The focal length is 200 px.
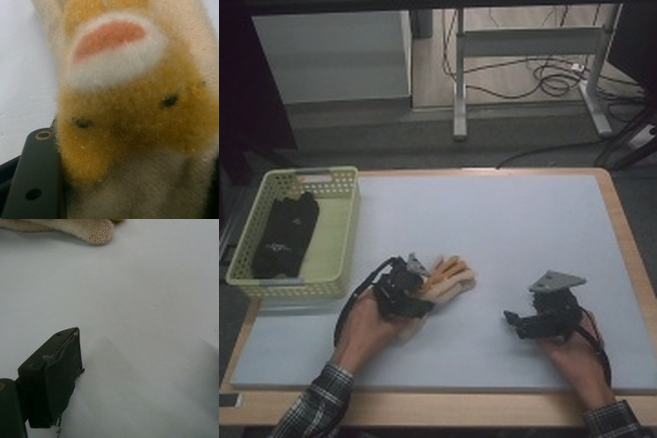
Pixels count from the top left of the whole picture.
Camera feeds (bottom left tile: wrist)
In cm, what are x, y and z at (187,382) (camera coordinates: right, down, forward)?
(4.1, 2.9, 10.0)

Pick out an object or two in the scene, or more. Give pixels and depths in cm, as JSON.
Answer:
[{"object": "plush glove", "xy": [57, 227], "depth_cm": 16.3}]

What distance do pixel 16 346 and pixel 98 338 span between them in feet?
0.154

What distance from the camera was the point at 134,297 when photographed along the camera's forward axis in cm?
12.9

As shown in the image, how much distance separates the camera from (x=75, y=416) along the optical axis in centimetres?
10.0

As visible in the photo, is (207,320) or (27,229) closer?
(207,320)

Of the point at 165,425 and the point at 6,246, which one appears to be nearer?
the point at 165,425

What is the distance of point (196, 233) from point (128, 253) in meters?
0.059

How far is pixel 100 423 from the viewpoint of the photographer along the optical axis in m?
0.097

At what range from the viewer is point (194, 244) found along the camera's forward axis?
0.146m

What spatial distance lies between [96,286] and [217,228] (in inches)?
4.44

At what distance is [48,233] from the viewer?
0.169 m

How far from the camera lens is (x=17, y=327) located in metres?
0.128

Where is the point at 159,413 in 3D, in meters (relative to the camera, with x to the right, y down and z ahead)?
(0.025, 0.042, 0.095)

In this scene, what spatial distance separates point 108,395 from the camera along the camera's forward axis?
10.2 cm

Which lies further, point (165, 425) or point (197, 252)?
point (197, 252)

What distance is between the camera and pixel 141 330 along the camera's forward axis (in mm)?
117
